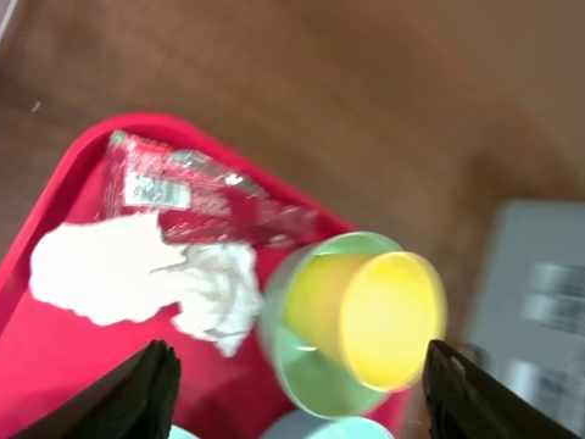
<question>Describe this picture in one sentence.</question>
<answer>A red tray on a brown wooden surface holds crumpled white tissue, a torn red wrapper and a yellow cup nested in a pale green one, with two black gripper fingertips at the bottom of the view.</answer>
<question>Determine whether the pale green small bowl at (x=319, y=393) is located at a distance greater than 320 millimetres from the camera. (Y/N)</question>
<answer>N</answer>
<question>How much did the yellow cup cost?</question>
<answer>Can't tell from the photo.</answer>
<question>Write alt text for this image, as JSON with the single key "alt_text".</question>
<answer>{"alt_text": "A gripper above a red tray with crumpled white tissue, a red wrapper and a yellow cup inside a pale green one"}</answer>
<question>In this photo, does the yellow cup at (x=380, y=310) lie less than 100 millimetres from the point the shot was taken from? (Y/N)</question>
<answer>N</answer>
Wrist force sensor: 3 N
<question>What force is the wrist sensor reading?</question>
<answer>3 N</answer>
